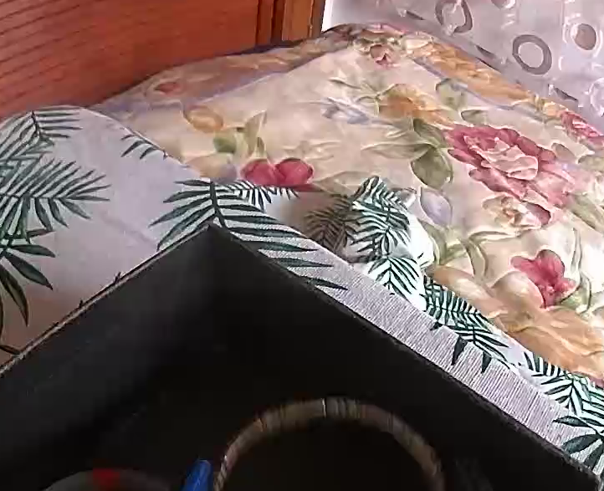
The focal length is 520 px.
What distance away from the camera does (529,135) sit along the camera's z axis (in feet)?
3.253

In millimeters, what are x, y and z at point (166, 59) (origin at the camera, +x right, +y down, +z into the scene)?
(-284, -401, 1019)

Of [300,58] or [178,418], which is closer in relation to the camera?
[178,418]

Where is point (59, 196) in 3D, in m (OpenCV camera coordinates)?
(-0.128, -0.030, 0.253)

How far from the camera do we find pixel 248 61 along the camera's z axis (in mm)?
999

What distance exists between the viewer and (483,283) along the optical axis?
0.624 meters

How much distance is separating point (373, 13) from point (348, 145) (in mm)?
1440

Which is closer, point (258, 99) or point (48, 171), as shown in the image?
point (48, 171)

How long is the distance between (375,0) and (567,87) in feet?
2.782

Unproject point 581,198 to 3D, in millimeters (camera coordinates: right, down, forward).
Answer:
(504, -104, 841)

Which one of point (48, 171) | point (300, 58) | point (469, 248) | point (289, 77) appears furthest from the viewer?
point (300, 58)

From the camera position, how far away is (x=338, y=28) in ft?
4.105

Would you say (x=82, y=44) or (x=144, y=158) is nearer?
(x=144, y=158)

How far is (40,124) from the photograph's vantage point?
31.4 cm

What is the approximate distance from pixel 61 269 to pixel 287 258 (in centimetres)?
10.2

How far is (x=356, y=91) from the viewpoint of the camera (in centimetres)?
98.1

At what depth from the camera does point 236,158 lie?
74.6cm

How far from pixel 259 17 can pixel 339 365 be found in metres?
1.193

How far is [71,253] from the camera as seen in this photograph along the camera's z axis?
22.2cm

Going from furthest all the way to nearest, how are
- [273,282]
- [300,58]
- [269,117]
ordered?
[300,58] > [269,117] > [273,282]

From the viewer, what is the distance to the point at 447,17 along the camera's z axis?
182.0 centimetres

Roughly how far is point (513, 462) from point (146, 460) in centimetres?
10.8

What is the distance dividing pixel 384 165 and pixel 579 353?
41.7cm
